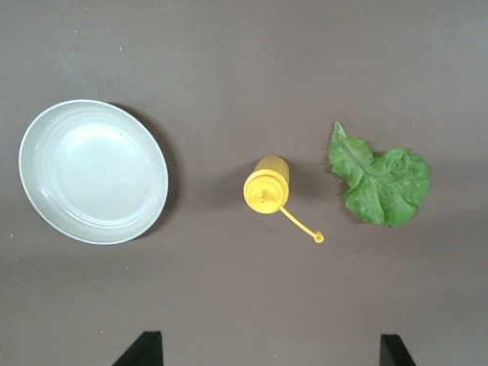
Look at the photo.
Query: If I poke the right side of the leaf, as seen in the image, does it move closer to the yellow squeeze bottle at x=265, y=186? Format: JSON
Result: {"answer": "yes"}
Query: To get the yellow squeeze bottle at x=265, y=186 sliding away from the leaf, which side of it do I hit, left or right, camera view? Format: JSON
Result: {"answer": "right"}
